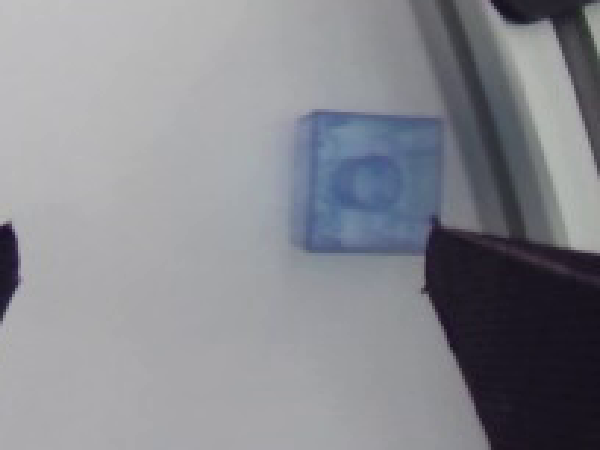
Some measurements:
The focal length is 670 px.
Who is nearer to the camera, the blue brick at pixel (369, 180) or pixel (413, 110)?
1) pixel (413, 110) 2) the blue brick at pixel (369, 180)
2
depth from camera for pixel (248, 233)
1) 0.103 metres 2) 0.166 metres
2
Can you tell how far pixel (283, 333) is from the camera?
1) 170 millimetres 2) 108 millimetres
1
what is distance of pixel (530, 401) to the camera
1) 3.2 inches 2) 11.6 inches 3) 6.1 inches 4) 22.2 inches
1
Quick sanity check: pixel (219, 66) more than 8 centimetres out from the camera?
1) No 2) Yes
2
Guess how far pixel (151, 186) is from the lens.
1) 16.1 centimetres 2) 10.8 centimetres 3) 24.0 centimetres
1
